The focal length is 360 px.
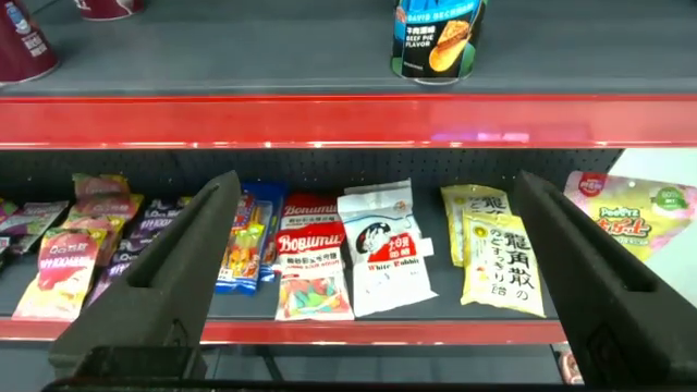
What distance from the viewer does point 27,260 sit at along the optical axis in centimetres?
67.6

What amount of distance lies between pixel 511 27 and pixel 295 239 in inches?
17.76

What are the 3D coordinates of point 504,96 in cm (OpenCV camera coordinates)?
(11.7, -7.7, 26.8)

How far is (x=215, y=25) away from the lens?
0.370 m

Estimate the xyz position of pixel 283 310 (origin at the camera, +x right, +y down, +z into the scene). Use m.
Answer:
(-0.106, 0.184, 0.589)

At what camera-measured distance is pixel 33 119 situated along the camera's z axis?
0.275 m

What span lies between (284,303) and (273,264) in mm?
79

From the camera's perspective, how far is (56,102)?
0.888 ft

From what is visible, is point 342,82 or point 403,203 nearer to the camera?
point 342,82

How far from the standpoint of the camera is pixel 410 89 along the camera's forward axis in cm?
27.1

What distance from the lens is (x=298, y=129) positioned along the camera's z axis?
0.272 meters

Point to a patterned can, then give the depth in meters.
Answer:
[438,39], 0.249 meters

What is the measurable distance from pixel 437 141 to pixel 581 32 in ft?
0.661

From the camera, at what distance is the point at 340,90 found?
0.894ft

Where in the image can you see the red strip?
[349, 120]

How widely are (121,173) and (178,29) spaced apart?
50.5cm

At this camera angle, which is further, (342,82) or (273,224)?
(273,224)

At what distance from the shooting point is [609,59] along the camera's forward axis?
11.68 inches

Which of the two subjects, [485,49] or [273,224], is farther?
[273,224]
